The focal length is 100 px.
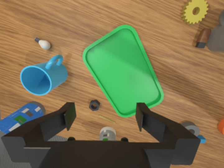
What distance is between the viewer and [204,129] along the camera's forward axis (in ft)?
1.206

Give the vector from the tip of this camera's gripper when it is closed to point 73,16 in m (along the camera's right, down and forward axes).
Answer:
(-0.090, -0.204, 0.135)

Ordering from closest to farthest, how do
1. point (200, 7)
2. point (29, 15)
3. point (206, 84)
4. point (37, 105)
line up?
point (200, 7) → point (29, 15) → point (206, 84) → point (37, 105)

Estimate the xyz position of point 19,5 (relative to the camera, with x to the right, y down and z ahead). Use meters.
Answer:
(-0.234, -0.199, 0.259)

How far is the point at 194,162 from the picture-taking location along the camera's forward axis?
1.403 ft

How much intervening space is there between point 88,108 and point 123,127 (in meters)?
0.147

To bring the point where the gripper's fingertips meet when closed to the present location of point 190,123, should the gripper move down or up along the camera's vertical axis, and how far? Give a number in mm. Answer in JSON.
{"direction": "down", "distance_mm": 103}

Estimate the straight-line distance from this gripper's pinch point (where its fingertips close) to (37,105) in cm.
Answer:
32.8

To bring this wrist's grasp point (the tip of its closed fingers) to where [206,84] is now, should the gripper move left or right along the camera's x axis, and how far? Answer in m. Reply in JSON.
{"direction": "right", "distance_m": 0.294}

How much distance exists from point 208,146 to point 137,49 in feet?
1.526

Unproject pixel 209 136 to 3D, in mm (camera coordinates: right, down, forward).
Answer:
(360, 196, 379)

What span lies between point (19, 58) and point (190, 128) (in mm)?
583

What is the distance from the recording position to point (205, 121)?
356 mm

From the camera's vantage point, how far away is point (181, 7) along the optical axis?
24.6 centimetres

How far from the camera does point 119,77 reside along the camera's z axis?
0.310 meters

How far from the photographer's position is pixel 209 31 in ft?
0.806

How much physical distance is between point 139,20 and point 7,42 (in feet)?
1.216

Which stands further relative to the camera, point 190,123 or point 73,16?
point 190,123

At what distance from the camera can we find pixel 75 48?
0.290 metres

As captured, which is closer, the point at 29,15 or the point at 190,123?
the point at 29,15

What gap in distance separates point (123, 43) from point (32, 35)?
25.1 cm

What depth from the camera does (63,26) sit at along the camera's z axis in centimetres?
27.2

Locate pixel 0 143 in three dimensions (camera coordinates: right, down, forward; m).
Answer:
(-0.245, 0.131, 0.226)

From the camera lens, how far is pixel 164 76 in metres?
0.307

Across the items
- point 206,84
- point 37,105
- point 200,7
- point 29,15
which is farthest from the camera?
point 37,105

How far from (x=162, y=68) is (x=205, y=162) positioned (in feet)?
1.511
